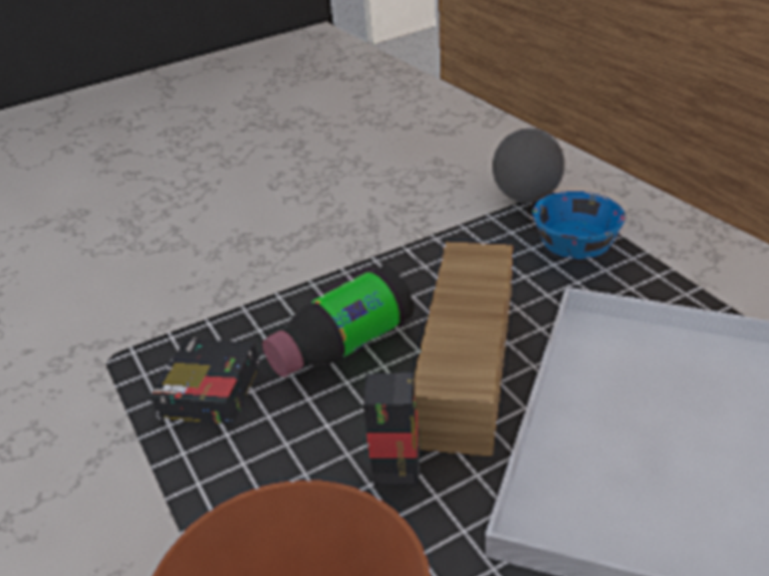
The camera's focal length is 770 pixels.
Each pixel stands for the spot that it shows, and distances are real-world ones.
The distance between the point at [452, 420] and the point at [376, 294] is 12.7 centimetres.
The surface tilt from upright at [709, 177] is 0 deg.
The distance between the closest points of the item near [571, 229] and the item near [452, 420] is 6.3 centimetres.
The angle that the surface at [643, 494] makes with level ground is 0 deg.
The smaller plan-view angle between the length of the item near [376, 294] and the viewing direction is 54 deg.
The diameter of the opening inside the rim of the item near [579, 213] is 7.0 centimetres.
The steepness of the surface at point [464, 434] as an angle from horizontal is 90 deg.
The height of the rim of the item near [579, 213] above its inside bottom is 2.3 centimetres.
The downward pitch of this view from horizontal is 37 deg.
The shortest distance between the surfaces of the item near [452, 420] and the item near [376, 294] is 1.8 centimetres.
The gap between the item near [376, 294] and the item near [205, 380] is 0.8 centimetres.
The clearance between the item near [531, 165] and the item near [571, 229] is 1.0 centimetres.
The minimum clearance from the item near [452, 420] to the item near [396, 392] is 0.4 centimetres.
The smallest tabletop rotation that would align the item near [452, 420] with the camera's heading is 14 deg.
